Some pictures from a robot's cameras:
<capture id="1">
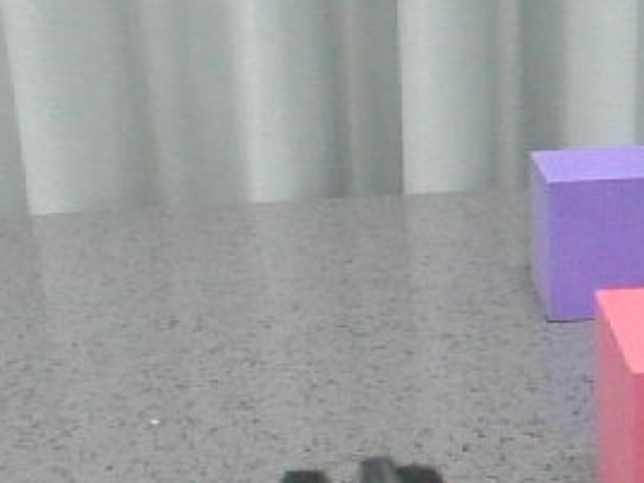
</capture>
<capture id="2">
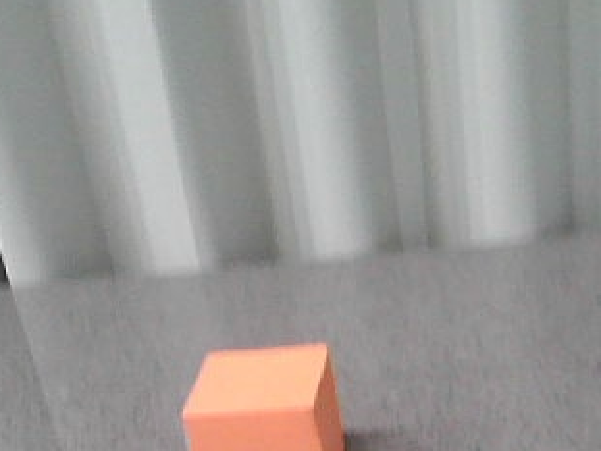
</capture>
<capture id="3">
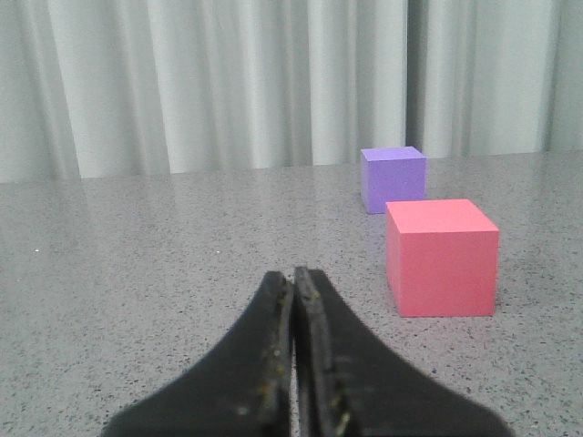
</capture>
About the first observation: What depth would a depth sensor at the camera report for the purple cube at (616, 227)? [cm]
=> Around 47.1 centimeters
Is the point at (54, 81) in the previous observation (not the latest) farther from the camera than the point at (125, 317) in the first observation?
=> Yes
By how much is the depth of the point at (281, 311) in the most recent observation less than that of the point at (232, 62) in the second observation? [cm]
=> 64.8 centimeters
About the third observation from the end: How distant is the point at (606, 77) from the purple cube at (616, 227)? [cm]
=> Around 25.2 centimeters
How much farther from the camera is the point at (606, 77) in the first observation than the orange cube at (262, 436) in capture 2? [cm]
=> 28.5 centimeters
